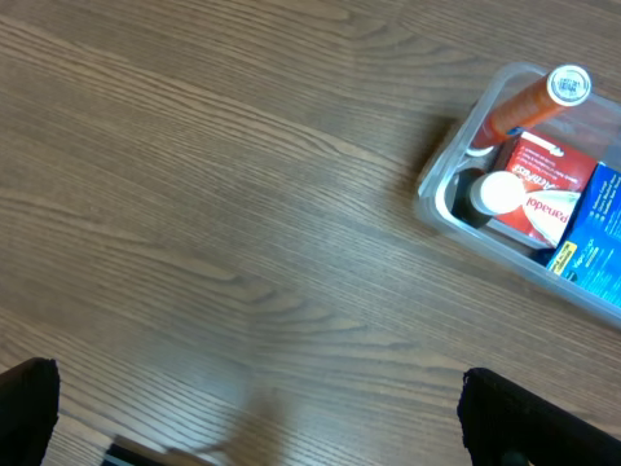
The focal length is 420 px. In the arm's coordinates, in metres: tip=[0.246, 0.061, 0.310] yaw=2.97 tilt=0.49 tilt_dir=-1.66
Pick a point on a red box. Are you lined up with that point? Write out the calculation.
Red box: pixel (554, 167)
Spot straight below the gripper: (271, 279)
Error right in the image ≈ 0.248 m
Error up in the image ≈ 0.103 m
Image right, in the arm's axes = (cos(yaw), sin(yaw)) = (cos(2.97), sin(2.97)) = (-0.985, 0.171)
Image up, in the arm's axes = (-sin(yaw), cos(yaw)) = (-0.171, -0.985)
Move = error right × image right + error up × image up = 0.248 × (-0.985, 0.171) + 0.103 × (-0.171, -0.985) = (-0.262, -0.059) m
Target = tip + move = (0.246, 0.061) + (-0.262, -0.059) = (-0.016, 0.002) m
Length of the move = √((-0.262)² + (-0.059)²) = 0.269 m
Lined up (within 0.02 m)? 0.269 ≥ 0.02, so no
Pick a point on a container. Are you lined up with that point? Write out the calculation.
Container: pixel (606, 130)
Spot straight below the gripper: (271, 279)
Error right in the image ≈ 0.267 m
Error up in the image ≈ 0.127 m
Image right, in the arm's axes = (cos(yaw), sin(yaw)) = (cos(2.97), sin(2.97)) = (-0.985, 0.171)
Image up, in the arm's axes = (-sin(yaw), cos(yaw)) = (-0.171, -0.985)
Move = error right × image right + error up × image up = 0.267 × (-0.985, 0.171) + 0.127 × (-0.171, -0.985) = (-0.285, -0.079) m
Target = tip + move = (0.246, 0.061) + (-0.285, -0.079) = (-0.039, -0.018) m
Length of the move = √((-0.285)² + (-0.079)²) = 0.296 m
Lined up (within 0.02 m)? 0.296 ≥ 0.02, so no
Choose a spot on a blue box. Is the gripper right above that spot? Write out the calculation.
Blue box: pixel (613, 244)
Spot straight below the gripper: (271, 279)
Error right in the image ≈ 0.294 m
Error up in the image ≈ 0.037 m
Image right, in the arm's axes = (cos(yaw), sin(yaw)) = (cos(2.97), sin(2.97)) = (-0.985, 0.171)
Image up, in the arm's axes = (-sin(yaw), cos(yaw)) = (-0.171, -0.985)
Move = error right × image right + error up × image up = 0.294 × (-0.985, 0.171) + 0.037 × (-0.171, -0.985) = (-0.296, 0.014) m
Target = tip + move = (0.246, 0.061) + (-0.296, 0.014) = (-0.050, 0.075) m
Length of the move = √((-0.296)² + 0.014²) = 0.296 m
Lined up (within 0.02 m)? 0.296 ≥ 0.02, so no
